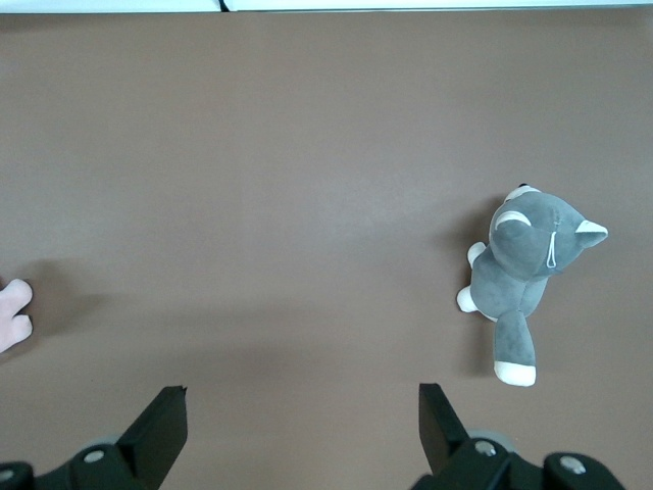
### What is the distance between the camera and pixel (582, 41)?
25.3 in

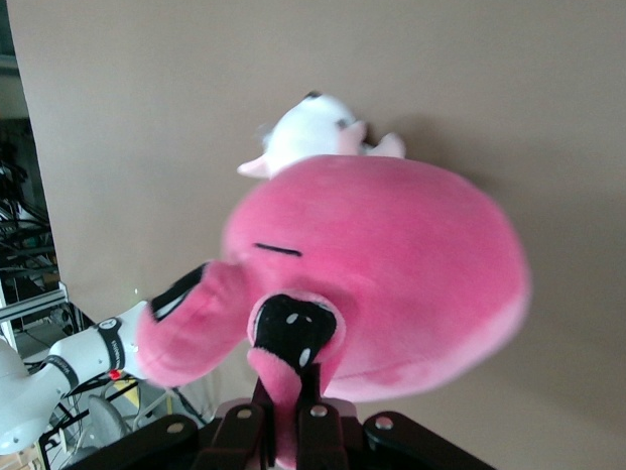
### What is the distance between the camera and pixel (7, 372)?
29.7 in

